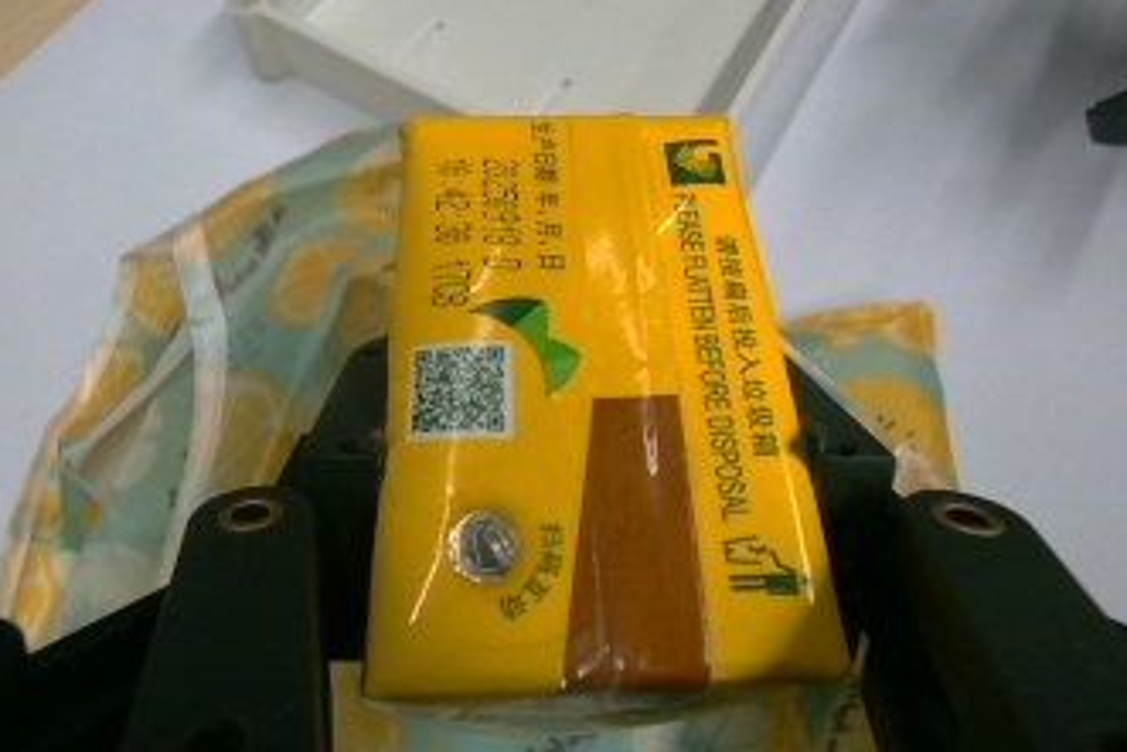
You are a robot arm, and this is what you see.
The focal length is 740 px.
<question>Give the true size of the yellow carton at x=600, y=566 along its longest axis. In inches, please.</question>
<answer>~2.6 inches.</answer>
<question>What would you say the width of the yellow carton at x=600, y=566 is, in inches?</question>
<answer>~1.6 inches.</answer>
